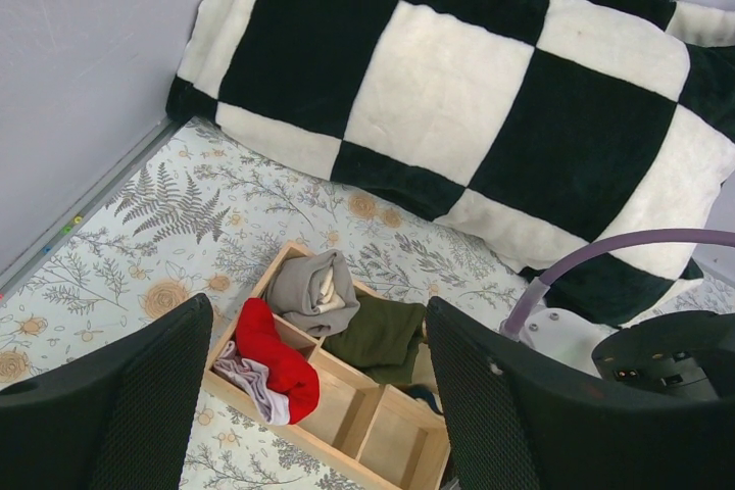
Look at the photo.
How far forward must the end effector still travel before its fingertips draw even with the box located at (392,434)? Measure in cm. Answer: About 6cm along the axis.
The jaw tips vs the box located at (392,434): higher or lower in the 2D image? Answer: In the 2D image, the jaw tips appear higher than the box located at (392,434).
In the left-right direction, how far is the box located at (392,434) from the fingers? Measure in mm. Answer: From here, 68mm to the right.
